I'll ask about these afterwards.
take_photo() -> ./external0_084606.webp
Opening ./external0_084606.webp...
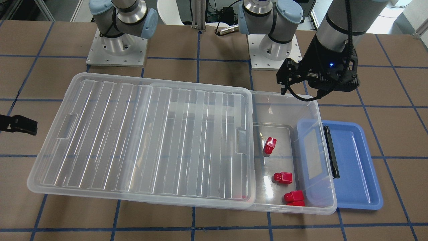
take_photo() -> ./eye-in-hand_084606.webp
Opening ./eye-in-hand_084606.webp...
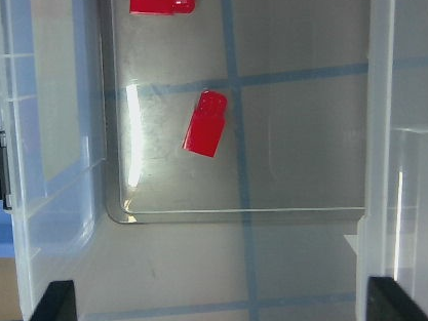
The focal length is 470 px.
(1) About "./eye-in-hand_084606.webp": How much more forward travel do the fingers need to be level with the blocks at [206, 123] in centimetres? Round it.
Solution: 28 cm
